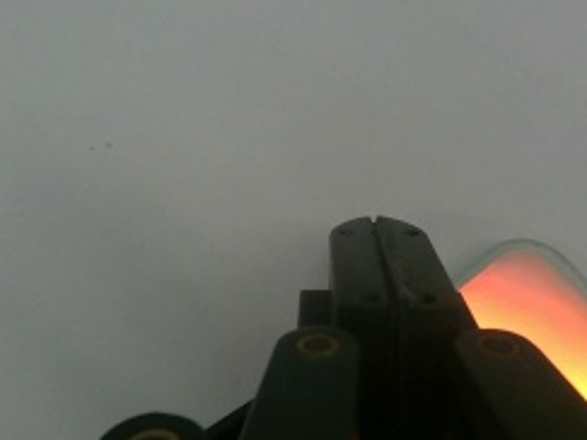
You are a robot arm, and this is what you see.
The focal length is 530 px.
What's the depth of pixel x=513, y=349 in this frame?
6.8 centimetres
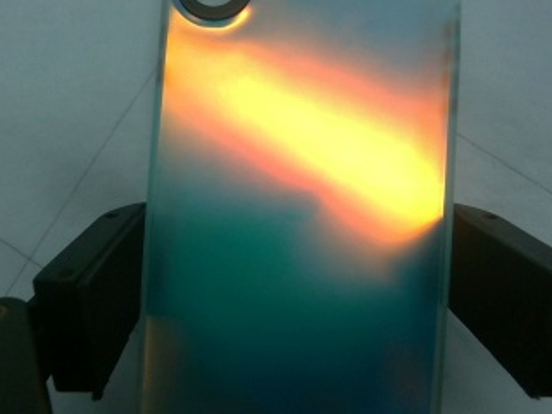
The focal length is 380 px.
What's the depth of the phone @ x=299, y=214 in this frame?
8.6 centimetres
